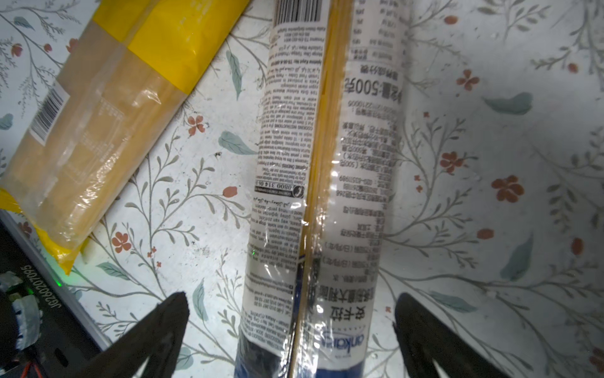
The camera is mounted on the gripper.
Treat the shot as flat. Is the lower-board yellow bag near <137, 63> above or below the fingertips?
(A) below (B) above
(B) above
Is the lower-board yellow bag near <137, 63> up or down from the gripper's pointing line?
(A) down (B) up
(B) up
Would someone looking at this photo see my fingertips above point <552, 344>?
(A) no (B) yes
(B) yes
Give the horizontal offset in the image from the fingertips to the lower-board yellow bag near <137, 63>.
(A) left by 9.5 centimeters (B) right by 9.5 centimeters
(A) left by 9.5 centimeters
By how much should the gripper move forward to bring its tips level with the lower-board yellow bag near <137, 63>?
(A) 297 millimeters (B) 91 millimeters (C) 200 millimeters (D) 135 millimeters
(B) 91 millimeters
